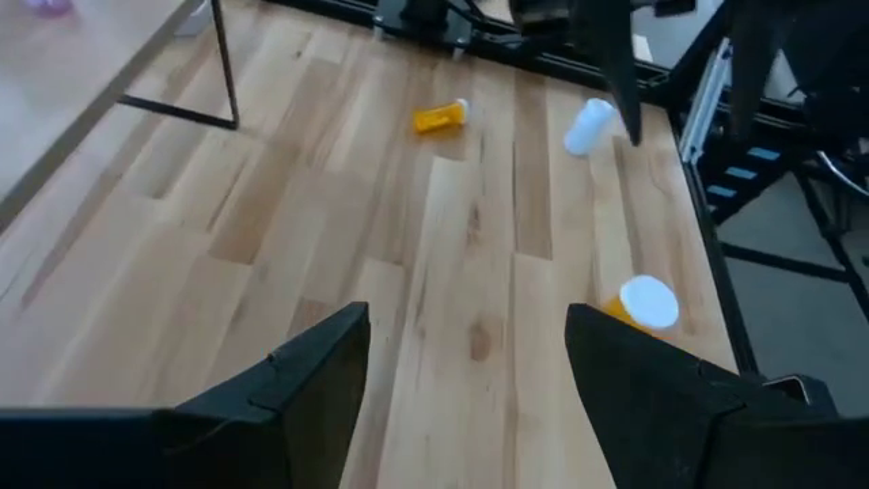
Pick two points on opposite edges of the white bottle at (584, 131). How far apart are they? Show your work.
Real size: about 6.9 cm
Opposite edges: (571, 154), (603, 101)
Size in the image = sqrt((603 - 571)^2 + (154 - 101)^2) = 62 px
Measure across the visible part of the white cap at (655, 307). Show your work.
Real size: about 4.6 cm
Opposite edges: (629, 281), (673, 325)
Size in the image = sqrt((673 - 629)^2 + (325 - 281)^2) = 62 px
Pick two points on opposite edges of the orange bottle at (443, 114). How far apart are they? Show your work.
Real size: about 6.4 cm
Opposite edges: (413, 121), (467, 110)
Size in the image = sqrt((467 - 413)^2 + (121 - 110)^2) = 55 px
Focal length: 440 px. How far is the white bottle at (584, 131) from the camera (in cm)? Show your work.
Depth = focal length * real size / size in the image = 440 * 6.9 / 62 = 49.0 cm
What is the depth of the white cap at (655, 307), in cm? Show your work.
Depth = focal length * real size / size in the image = 440 * 4.6 / 62 = 32.6 cm
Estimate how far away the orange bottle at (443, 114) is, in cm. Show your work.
Depth = focal length * real size / size in the image = 440 * 6.4 / 55 = 51.2 cm
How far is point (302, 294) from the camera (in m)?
0.361
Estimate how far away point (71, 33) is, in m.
0.257
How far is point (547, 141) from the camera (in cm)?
53.3
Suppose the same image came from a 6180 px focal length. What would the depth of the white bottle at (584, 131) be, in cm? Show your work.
Depth = focal length * real size / size in the image = 6180 * 6.9 / 62 = 687.8 cm
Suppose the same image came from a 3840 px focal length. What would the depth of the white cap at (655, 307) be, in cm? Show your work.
Depth = focal length * real size / size in the image = 3840 * 4.6 / 62 = 284.9 cm
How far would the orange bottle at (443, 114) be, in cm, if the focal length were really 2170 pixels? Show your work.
Depth = focal length * real size / size in the image = 2170 * 6.4 / 55 = 252.5 cm
